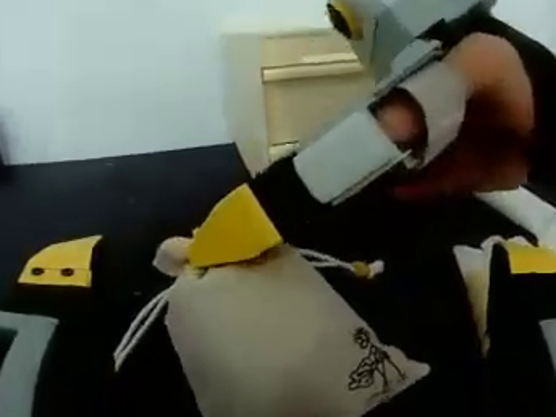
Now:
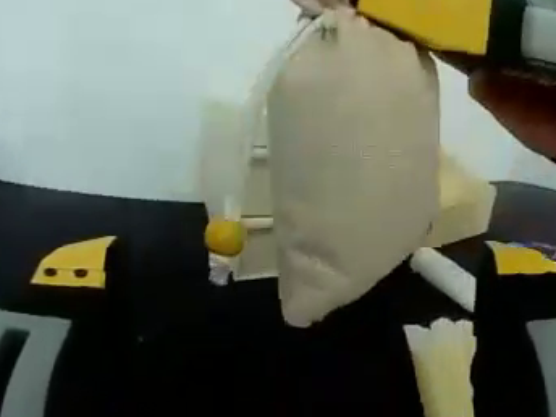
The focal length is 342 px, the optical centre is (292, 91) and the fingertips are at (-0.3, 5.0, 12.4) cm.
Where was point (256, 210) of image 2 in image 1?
[282, 137]
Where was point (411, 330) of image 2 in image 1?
[461, 251]
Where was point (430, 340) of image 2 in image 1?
[480, 260]
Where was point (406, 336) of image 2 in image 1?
[456, 257]
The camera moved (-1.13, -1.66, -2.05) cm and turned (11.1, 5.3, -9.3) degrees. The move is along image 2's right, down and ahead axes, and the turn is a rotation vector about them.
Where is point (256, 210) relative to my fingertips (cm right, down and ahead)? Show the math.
In image 1: (282, 137)
Lens distortion: too large to triangulate
Depth ≈ 26.6 cm
Right of the camera ≈ -3.0 cm
Down from the camera ≈ 9.7 cm
From the fingertips = (right, down, depth) − fingertips = (-3.0, 9.7, 26.6) − (-0.3, 5.0, 12.4) = (-2.7, 4.7, 14.2) cm
Would the fingertips close on that exact spot? no
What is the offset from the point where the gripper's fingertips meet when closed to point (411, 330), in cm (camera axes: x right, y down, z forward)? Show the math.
In image 1: (461, 251)
Lens distortion: too large to triangulate
Depth ≈ 17.2 cm
Right of the camera ≈ 7.7 cm
Down from the camera ≈ 15.5 cm
From the fingertips = (right, down, depth) − fingertips = (7.7, 15.5, 17.2) − (-0.3, 5.0, 12.4) = (8.0, 10.5, 4.8) cm
Would the fingertips close on that exact spot? no
